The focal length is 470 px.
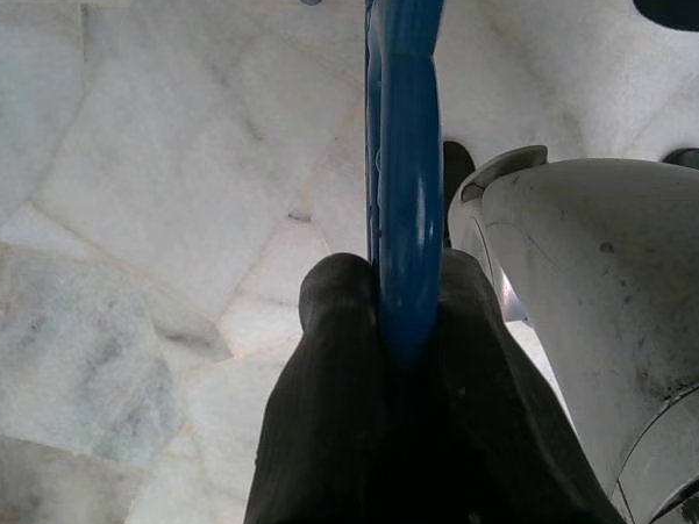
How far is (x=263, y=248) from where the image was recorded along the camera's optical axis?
2.108ft

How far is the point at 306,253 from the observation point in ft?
2.09

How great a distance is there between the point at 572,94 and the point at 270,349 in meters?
0.52

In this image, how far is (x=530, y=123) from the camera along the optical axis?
22.44 inches

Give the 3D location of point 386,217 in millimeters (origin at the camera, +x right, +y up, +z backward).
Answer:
(5, 6, -66)

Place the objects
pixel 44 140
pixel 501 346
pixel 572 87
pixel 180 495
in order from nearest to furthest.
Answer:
1. pixel 501 346
2. pixel 572 87
3. pixel 44 140
4. pixel 180 495

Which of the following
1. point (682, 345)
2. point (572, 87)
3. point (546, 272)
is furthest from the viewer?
point (572, 87)

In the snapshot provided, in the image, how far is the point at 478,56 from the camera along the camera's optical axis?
559 millimetres

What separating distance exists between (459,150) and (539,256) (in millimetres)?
435

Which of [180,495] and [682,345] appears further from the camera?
[180,495]

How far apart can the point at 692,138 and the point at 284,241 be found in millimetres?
525

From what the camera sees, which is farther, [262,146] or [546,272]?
[262,146]

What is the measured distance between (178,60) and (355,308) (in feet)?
2.08

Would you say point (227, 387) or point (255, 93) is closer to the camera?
point (255, 93)

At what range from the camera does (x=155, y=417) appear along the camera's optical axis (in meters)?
0.72

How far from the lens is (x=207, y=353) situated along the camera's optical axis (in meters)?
0.69

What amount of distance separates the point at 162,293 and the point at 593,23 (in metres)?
0.66

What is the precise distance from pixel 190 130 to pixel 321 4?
0.764 feet

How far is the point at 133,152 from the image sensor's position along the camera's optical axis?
637 mm

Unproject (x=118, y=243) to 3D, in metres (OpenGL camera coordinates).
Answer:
(-0.329, 0.026, -0.668)

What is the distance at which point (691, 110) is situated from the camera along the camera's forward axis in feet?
1.81

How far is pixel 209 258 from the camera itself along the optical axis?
0.66 metres

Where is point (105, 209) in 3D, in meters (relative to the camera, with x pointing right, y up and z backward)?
(-0.343, 0.073, -0.659)
